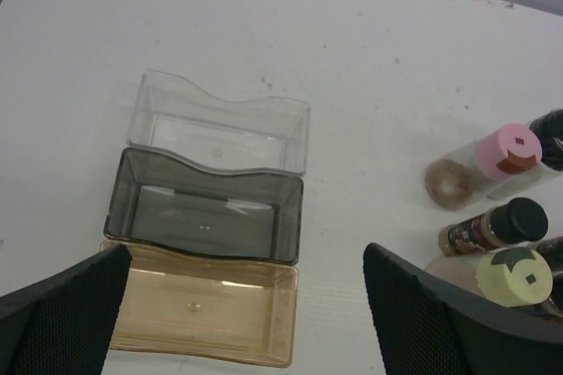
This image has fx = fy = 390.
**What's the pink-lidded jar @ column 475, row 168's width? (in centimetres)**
Around 5.2 centimetres

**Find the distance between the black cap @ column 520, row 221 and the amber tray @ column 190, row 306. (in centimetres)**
Around 30.4 centimetres

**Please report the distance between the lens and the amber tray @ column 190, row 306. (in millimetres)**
Around 362 millimetres

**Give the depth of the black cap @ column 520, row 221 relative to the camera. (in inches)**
Around 13.3 inches

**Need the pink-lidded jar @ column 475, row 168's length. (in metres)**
Around 0.120 metres

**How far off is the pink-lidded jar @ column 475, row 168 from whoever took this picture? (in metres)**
Around 0.388 metres

